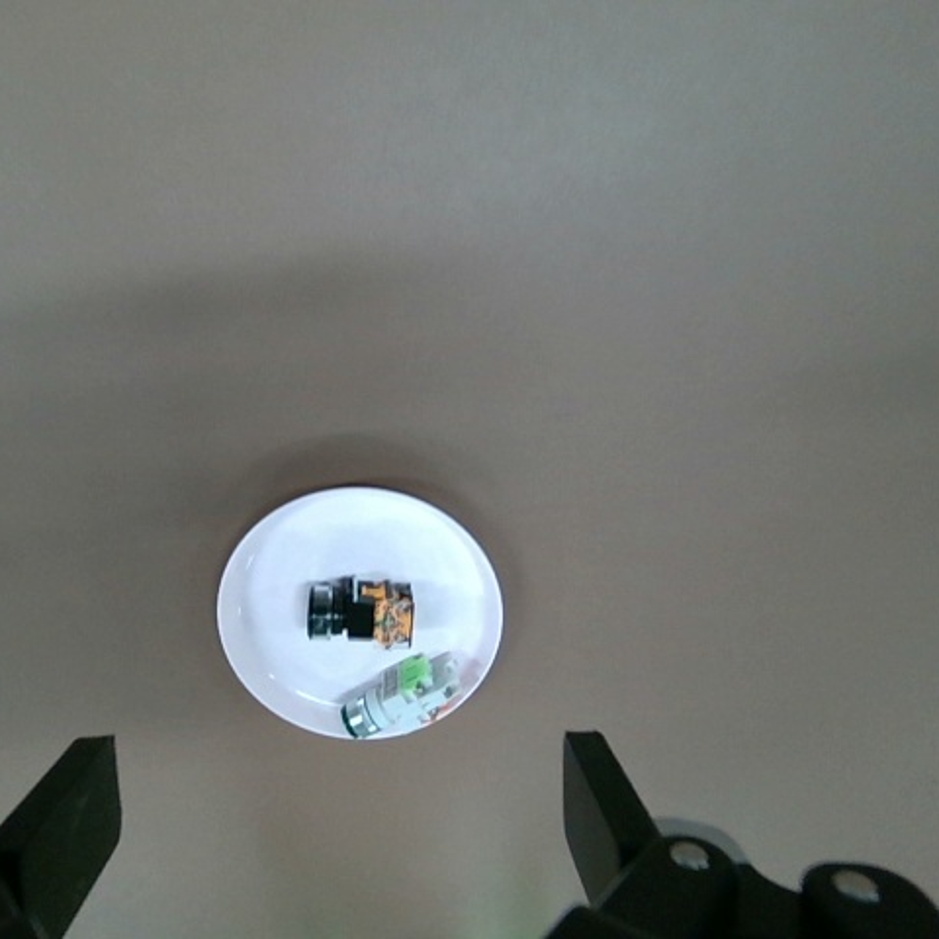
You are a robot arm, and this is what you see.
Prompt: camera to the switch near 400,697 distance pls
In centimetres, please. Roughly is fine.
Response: Somewhere near 49 cm.

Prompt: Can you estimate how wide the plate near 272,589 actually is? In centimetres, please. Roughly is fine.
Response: It measures about 19 cm.

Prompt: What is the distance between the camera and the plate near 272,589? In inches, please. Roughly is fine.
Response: I'd estimate 20 in.

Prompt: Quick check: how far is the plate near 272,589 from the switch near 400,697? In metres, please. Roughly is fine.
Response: Roughly 0.11 m in a straight line.

